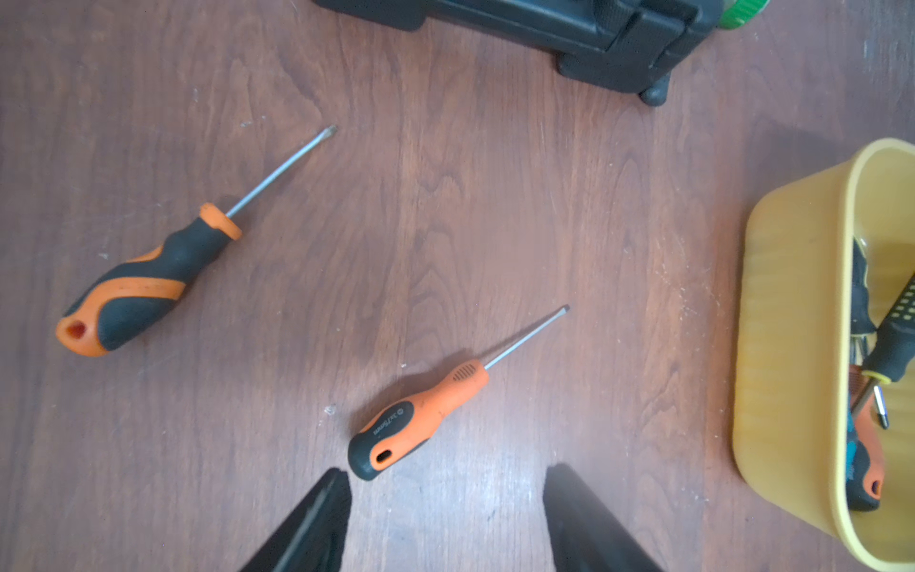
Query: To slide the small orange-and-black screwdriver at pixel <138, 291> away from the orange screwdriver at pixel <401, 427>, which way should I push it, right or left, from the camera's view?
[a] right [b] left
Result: b
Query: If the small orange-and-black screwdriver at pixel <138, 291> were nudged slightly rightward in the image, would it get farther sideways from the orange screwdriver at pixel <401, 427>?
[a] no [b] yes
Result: a
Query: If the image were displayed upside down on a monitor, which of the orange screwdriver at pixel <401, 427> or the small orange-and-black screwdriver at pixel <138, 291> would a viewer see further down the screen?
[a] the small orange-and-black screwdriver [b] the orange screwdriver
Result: a
